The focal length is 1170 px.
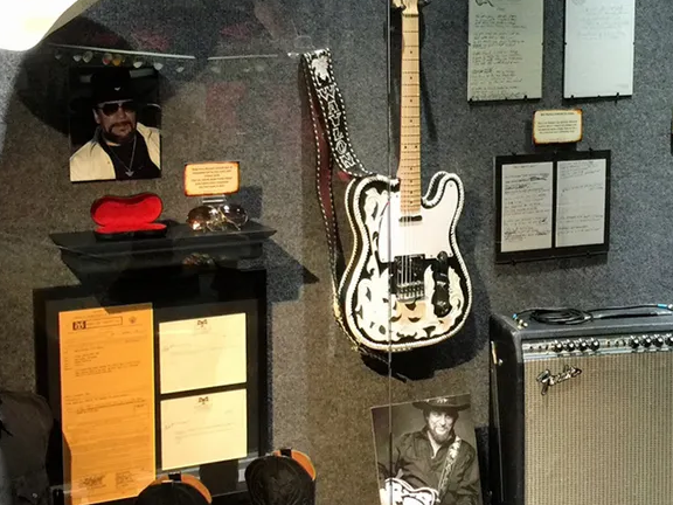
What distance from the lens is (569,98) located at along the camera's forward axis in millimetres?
2435

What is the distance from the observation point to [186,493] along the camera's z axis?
228cm

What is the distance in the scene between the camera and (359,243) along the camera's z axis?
2.32 metres

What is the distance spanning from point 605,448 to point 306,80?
3.30 feet

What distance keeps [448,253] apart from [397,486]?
1.63ft

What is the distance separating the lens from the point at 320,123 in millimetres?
2267

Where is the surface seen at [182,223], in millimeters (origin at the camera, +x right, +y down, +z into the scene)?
(-286, -54, 2210)

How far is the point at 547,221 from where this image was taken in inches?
97.6

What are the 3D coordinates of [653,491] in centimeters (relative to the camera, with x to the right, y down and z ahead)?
(69, 52, 250)

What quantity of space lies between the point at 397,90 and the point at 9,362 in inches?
35.0

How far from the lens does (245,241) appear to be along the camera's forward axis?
2.27 meters

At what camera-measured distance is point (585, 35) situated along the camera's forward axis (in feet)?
7.96

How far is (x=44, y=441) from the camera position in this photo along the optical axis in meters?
2.17

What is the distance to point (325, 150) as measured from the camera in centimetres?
228

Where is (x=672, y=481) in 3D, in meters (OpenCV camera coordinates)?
(0.73, 0.50, 2.50)

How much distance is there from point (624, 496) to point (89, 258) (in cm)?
123

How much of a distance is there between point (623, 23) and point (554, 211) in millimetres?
426

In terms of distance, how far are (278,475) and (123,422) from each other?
1.08ft
